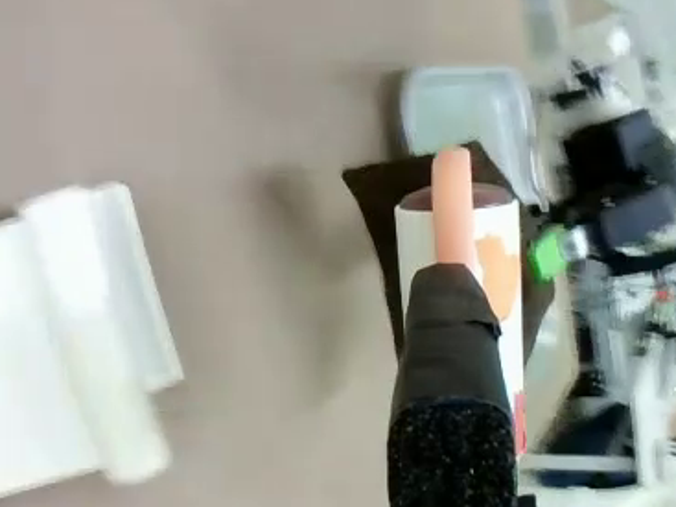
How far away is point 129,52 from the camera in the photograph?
0.354 metres

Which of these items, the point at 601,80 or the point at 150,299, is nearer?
the point at 150,299

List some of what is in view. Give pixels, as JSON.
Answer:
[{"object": "roller", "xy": [459, 273]}]

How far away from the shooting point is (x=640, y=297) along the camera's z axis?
1.907m

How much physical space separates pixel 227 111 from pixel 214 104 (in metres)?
0.011

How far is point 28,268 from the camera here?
0.230 m

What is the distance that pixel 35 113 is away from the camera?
30.4cm

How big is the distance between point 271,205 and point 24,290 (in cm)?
22.6

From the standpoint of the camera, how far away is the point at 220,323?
15.52 inches

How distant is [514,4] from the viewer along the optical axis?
87.3 centimetres

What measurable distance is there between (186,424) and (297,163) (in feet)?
0.647

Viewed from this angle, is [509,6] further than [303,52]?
Yes

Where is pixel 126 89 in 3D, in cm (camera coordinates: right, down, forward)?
(-11.7, -9.1, 35.1)

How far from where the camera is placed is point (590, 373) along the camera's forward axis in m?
1.979

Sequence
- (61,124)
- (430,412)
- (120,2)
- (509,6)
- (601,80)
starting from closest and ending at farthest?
(430,412), (61,124), (120,2), (601,80), (509,6)

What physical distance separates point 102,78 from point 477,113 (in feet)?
1.585

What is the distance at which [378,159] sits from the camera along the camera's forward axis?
554 mm

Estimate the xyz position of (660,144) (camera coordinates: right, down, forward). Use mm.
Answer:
(228, -83, 439)
